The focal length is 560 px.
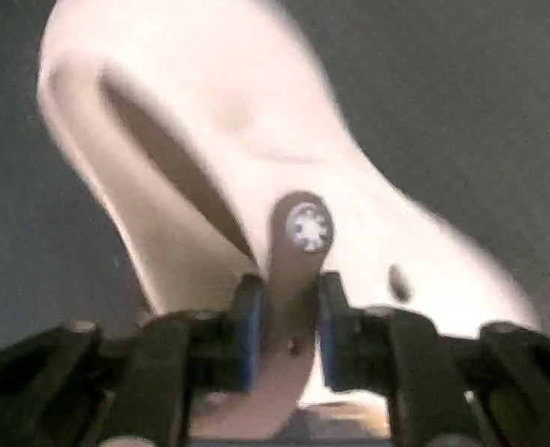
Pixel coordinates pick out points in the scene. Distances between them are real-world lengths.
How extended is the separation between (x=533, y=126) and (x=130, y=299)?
268 millimetres

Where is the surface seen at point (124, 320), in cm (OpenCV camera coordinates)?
(-10.0, 6.7, 36.1)

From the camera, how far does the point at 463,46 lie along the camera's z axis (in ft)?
0.916

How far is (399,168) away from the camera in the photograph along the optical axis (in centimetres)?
29.6

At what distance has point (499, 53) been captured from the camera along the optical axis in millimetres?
272

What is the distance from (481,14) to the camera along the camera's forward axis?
274mm

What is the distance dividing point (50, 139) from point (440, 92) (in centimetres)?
27.1

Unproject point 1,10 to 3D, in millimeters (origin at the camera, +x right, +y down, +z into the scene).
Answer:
(-231, -170, 401)

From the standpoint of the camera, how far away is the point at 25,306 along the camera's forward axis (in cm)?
39.2

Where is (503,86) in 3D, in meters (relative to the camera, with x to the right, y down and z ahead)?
(0.122, -0.071, 0.273)

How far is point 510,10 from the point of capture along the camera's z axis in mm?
268

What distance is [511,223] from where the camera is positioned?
10.84 inches

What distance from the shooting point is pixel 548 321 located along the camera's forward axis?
270 mm

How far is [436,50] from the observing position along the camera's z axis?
28.5 cm

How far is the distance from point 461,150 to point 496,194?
1.19 inches
